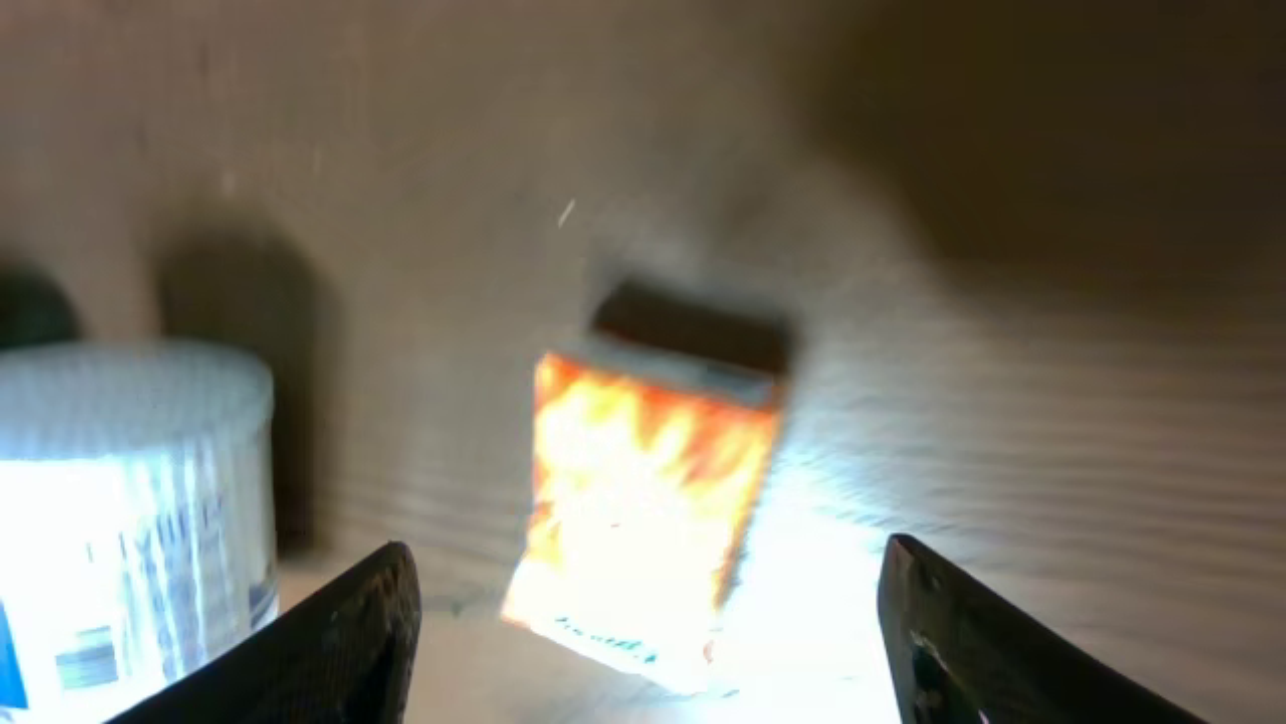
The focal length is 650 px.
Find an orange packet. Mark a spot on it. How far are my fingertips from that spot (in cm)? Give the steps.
Where the fingertips would meet: pixel (635, 598), depth ≈ 9.5 cm
Orange packet: pixel (654, 453), depth ≈ 13.4 cm
Forward = object depth - fingertip depth = 13.4 - 9.5 = 3.9 cm
Right of the fingertips ≈ 0.4 cm
Down from the fingertips ≈ -1.6 cm
Distance = sqrt(forward^2 + right^2 + down^2) = sqrt(3.9^2 + 0.4^2 + (-1.6)^2) = 4.2 cm
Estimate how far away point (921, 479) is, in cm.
14.7
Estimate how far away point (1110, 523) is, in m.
0.136
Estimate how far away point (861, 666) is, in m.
0.163
